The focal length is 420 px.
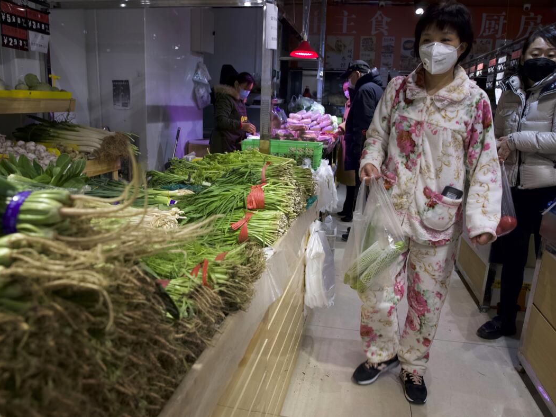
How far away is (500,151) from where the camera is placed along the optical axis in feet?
8.84

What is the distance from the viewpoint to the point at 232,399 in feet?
4.10

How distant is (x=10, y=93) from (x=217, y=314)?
2557 mm

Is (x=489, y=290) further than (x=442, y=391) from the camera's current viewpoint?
Yes

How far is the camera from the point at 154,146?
5065 mm

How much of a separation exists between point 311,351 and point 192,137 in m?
4.31

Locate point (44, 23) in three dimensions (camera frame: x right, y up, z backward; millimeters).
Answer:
(-1835, 1459, -3310)

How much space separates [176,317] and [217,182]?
1418 mm

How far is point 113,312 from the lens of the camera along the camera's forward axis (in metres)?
0.63

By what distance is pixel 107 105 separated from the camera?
4.79 m

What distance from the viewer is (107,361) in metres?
0.66

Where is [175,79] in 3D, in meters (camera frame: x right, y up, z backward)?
(-1.32, 1.65, -5.39)

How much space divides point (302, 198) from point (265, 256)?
781 millimetres

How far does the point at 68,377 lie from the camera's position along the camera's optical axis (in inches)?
23.2

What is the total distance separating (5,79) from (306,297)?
303 cm

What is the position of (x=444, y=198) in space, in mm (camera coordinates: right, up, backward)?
(789, 46, -1979)

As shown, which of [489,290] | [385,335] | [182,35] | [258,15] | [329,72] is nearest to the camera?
[385,335]

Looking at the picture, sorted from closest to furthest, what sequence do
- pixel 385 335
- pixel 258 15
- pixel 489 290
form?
1. pixel 385 335
2. pixel 489 290
3. pixel 258 15

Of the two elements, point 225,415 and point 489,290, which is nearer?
point 225,415

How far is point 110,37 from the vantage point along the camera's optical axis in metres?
4.65

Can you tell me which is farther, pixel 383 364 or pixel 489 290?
pixel 489 290

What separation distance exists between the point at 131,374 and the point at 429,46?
6.15ft

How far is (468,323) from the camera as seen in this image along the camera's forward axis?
3.11 meters
